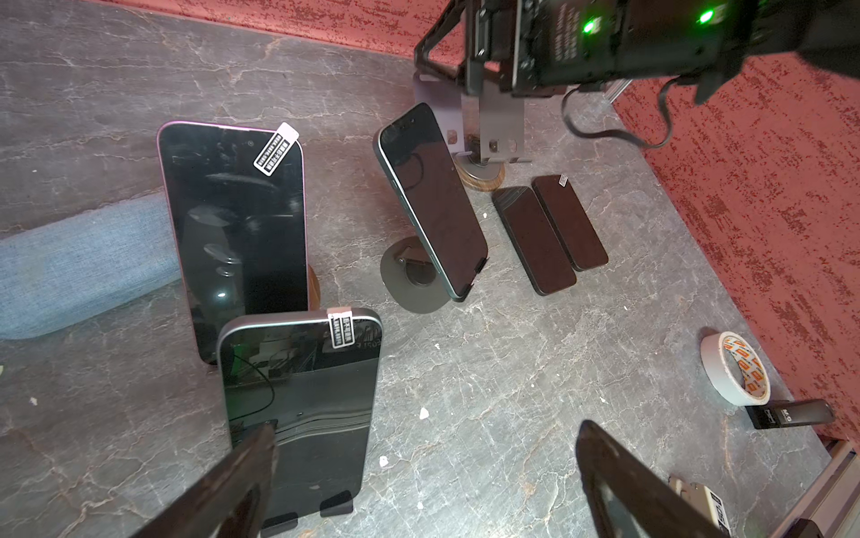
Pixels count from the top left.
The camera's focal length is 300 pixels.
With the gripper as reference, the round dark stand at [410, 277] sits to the left.
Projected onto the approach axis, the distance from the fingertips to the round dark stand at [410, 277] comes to nine inches.
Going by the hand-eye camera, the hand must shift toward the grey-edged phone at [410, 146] up.
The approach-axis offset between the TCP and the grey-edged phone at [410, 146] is seven inches.
